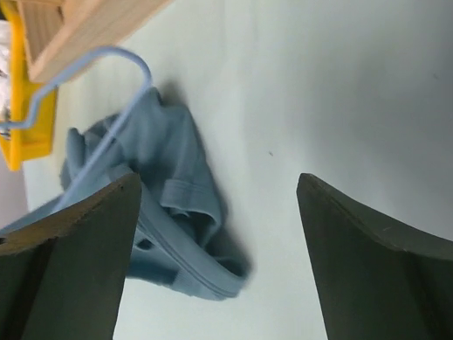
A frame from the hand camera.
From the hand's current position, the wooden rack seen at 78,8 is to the left.
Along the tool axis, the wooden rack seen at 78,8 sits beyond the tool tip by 0.19 meters.
